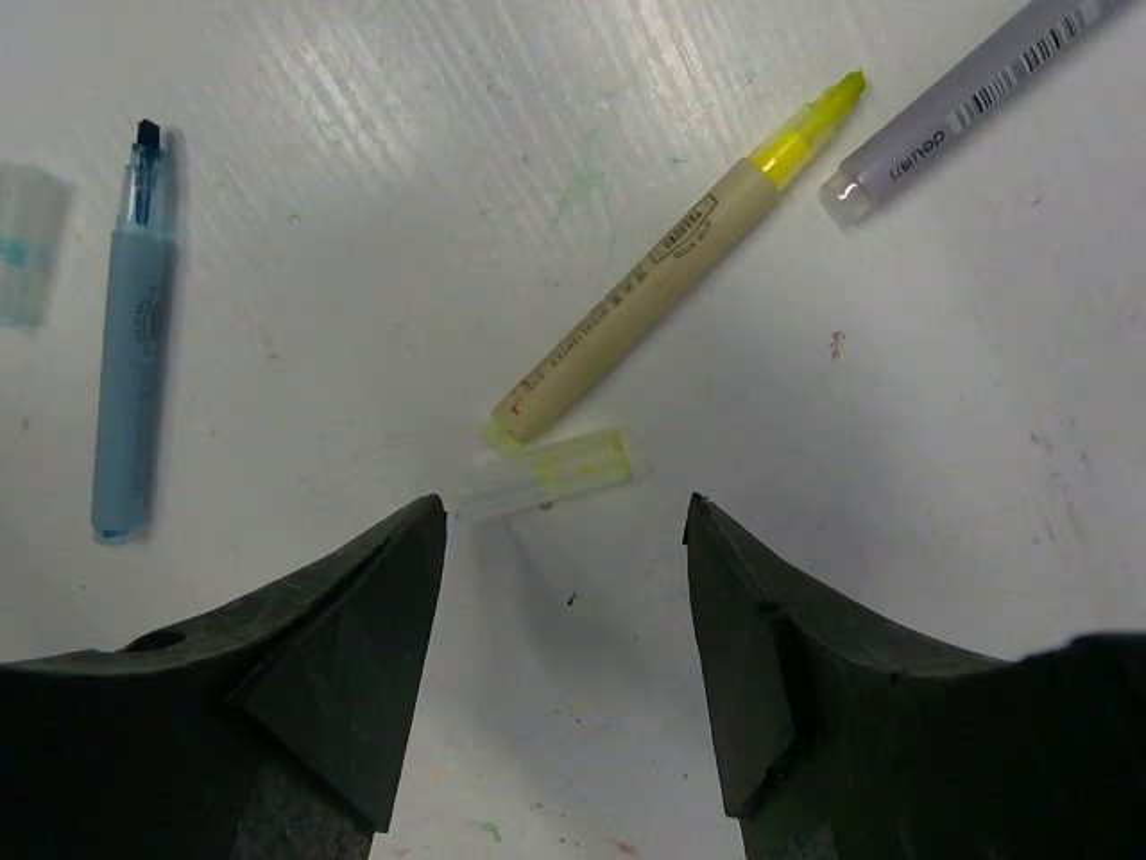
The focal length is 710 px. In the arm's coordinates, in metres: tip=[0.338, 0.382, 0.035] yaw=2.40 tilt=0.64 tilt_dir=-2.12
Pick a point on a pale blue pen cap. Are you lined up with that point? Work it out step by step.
Pale blue pen cap: at (33, 197)
Spot straight below the gripper: (578, 484)
Gap right in the picture ~ -0.133 m
Gap up in the picture ~ 0.067 m
Picture right, in the arm's axes = (cos(yaw), sin(yaw)) = (cos(2.40), sin(2.40)) = (-0.737, 0.675)
Picture up, in the arm's axes = (-sin(yaw), cos(yaw)) = (-0.675, -0.737)
Move = gap right * picture right + gap up * picture up = -0.133 * (-0.737, 0.675) + 0.067 * (-0.675, -0.737) = (0.053, -0.139) m
New position = tip + move = (0.338, 0.382) + (0.053, -0.139) = (0.391, 0.243) m
Length of the move = sqrt(0.053**2 + (-0.139)**2) = 0.149 m
Lined up (within 0.02 m)? 0.149 >= 0.02, so no
